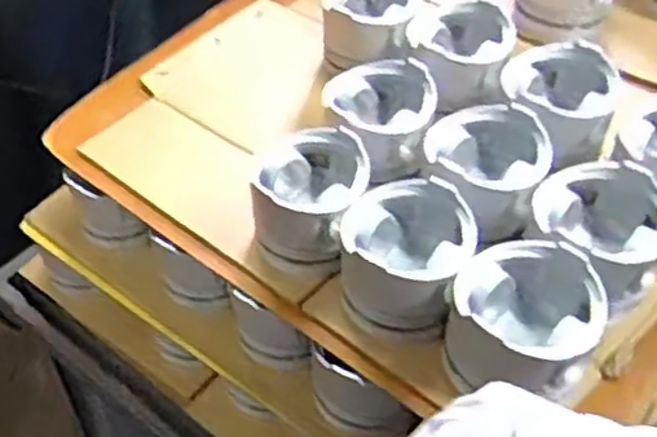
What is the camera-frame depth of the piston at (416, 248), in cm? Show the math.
Opposite edges: (412, 177), (411, 339)
Actual size parallel to the image plane ≈ 13.4 cm
Apparent size = √((412 - 411)² + (339 - 177)²) = 162 px
Focal length ≈ 800 px
Distance from the camera = focal length · actual size / apparent size = 800 · 13.4 / 162 = 66.2 cm
